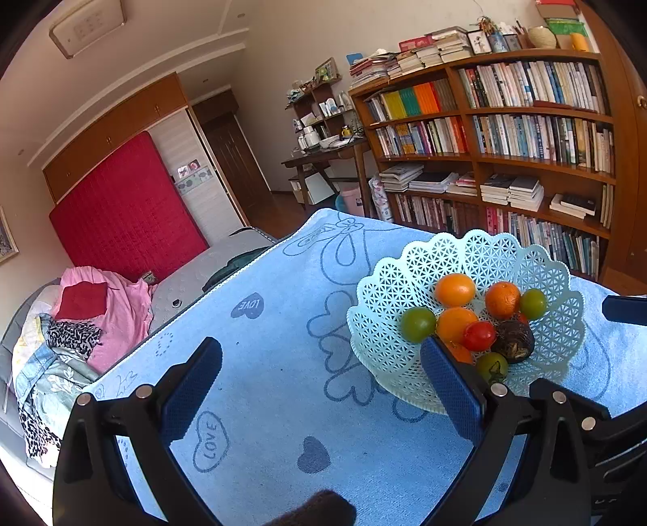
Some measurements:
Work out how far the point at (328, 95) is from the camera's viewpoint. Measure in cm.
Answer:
191.9 cm from the camera.
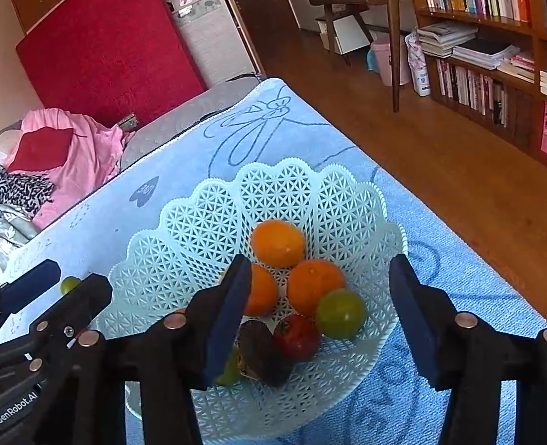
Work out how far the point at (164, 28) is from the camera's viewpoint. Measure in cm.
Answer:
245.5 cm from the camera.
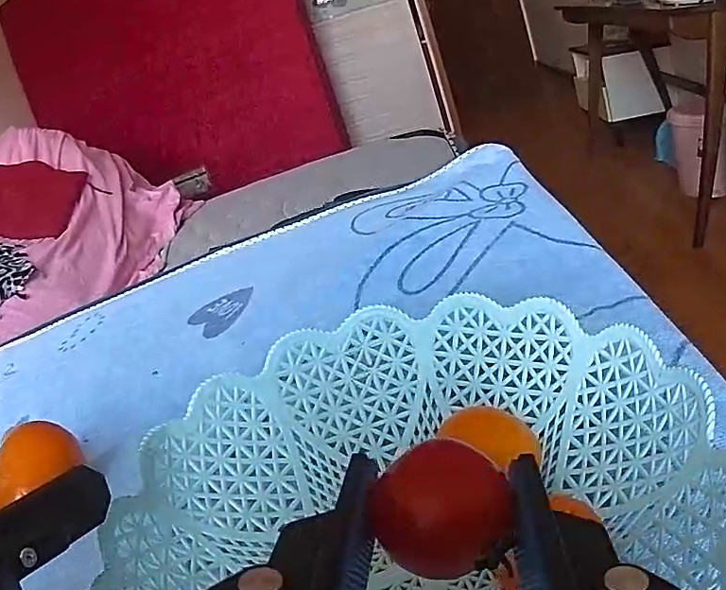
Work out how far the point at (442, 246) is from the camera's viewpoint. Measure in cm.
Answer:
43.6 cm from the camera.
